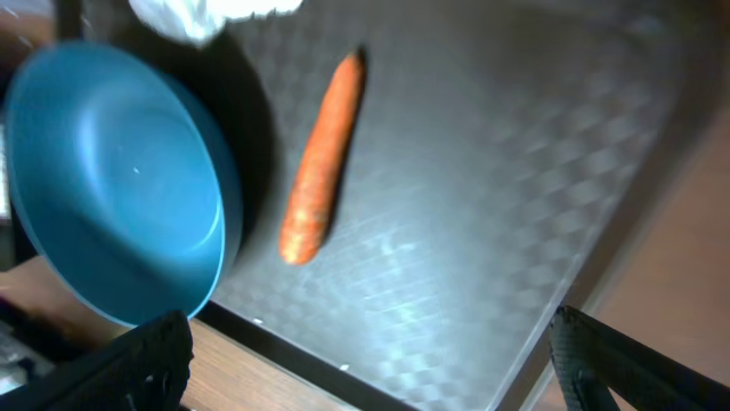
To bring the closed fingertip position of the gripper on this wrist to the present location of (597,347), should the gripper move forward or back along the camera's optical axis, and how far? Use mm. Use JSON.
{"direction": "back", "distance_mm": 18}

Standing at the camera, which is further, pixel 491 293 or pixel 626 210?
pixel 491 293

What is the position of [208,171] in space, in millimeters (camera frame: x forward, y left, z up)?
(275, 114, 24)

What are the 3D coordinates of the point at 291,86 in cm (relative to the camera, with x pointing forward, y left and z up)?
(23.8, 4.5, 7.6)

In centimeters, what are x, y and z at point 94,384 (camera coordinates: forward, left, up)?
(6.3, 4.6, -3.1)

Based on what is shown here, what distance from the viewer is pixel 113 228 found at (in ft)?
1.048

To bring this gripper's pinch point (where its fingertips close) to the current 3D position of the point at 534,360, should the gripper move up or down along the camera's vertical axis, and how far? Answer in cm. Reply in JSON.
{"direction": "down", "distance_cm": 6.3}

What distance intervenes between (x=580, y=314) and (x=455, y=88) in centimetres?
15.0

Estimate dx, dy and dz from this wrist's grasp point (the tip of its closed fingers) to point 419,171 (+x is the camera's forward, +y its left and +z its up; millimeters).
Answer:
(130, -35, 54)

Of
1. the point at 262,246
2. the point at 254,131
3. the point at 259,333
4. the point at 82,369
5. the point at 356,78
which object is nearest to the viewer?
the point at 82,369

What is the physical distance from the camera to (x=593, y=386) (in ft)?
0.269

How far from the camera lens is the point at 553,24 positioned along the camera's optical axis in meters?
0.183

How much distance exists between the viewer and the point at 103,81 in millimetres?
259

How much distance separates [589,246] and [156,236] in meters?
0.318

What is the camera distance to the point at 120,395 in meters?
0.070

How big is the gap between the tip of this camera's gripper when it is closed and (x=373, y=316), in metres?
0.174

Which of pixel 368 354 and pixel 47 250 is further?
pixel 47 250

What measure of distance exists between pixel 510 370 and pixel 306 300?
0.148 metres

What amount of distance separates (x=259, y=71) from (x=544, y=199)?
0.192 metres

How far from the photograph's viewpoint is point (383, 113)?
0.223m

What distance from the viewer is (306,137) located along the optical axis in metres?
0.243

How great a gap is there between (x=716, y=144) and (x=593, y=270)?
82 mm

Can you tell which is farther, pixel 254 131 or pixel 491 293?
pixel 254 131

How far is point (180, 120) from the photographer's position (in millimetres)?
271

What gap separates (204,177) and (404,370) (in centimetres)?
20.5

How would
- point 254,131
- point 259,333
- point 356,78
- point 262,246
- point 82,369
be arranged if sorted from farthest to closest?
point 259,333 > point 262,246 > point 254,131 > point 356,78 > point 82,369

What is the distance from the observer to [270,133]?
0.251m
